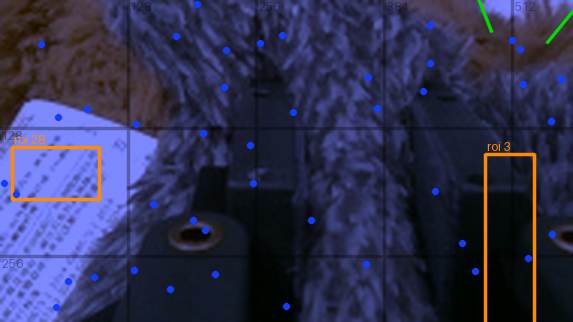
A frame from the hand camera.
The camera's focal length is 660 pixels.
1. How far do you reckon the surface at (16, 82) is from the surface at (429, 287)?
11.9 cm
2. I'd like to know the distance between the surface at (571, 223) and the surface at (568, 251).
0.5 cm
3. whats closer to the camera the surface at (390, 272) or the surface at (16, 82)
the surface at (390, 272)
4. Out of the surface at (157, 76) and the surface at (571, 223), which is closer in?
the surface at (571, 223)
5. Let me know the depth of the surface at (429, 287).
8.3 cm
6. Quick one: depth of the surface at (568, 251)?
6.8 cm
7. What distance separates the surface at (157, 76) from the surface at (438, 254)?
6.5 cm
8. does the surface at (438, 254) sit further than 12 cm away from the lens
no
